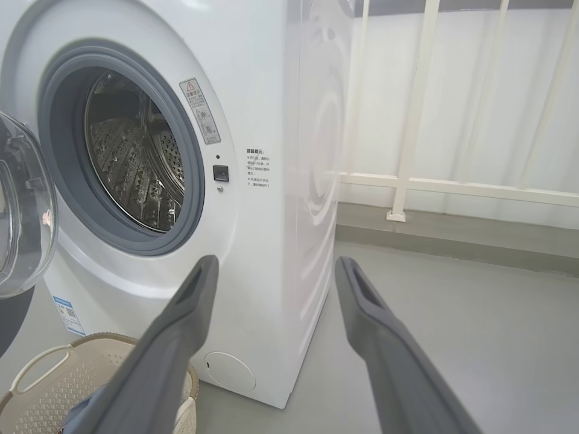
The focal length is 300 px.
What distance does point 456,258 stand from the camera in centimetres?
111.9

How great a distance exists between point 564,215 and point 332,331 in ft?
3.62

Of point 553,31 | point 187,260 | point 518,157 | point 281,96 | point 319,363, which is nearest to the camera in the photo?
point 281,96

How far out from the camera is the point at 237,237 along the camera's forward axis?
1.369 ft

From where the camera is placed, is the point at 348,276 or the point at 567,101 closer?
the point at 348,276

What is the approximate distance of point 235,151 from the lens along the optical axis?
0.37m

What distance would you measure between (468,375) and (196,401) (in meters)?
0.59

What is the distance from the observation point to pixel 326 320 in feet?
2.63

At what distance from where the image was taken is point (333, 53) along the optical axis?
1.681ft

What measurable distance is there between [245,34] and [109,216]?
44.3cm

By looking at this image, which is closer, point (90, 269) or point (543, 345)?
point (90, 269)

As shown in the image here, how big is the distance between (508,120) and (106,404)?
1.40 meters

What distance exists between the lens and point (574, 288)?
3.139 feet

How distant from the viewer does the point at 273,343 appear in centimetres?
47.3

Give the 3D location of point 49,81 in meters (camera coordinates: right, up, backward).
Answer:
(-0.376, 0.215, -0.445)

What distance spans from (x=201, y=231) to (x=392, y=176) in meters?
1.00

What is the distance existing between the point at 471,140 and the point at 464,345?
0.79 m

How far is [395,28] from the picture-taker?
113.1cm

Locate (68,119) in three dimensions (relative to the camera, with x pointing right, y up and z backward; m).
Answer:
(-0.397, 0.176, -0.511)

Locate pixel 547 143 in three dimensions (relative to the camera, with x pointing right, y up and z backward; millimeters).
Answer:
(899, 257, -1091)

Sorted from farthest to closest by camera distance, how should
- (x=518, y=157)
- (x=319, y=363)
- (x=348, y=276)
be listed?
(x=518, y=157)
(x=319, y=363)
(x=348, y=276)

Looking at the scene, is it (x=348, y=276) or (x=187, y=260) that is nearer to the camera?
(x=348, y=276)

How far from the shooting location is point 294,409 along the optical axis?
562 millimetres
